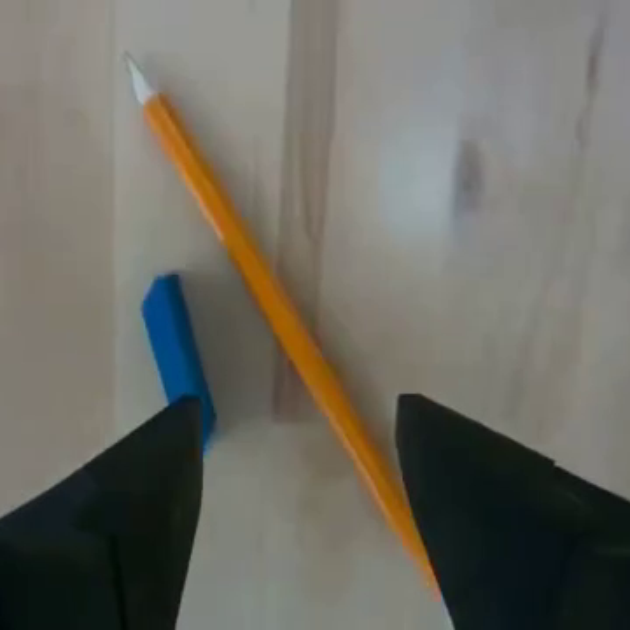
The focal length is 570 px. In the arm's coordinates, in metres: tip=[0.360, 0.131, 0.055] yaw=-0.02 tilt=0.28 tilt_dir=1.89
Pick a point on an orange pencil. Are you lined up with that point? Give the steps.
Orange pencil: at (265, 300)
Where the gripper would land: (303, 377)
Gap right in the image ≈ -0.010 m
Gap up in the image ≈ 0.021 m
Image right, in the arm's axes = (cos(yaw), sin(yaw)) = (cos(-0.02), sin(-0.02)) = (1.000, -0.020)
Image up, in the arm's axes = (-sin(yaw), cos(yaw)) = (0.020, 1.000)
Move = gap right × image right + gap up × image up = -0.010 × (1.000, -0.020) + 0.021 × (0.020, 1.000) = (-0.010, 0.021) m
New position = tip + move = (0.360, 0.131) + (-0.010, 0.021) = (0.350, 0.152) m
Length of the move = √((-0.010)² + 0.021²) = 0.023 m
Lined up (within 0.02 m)? 0.023 ≥ 0.02, so no
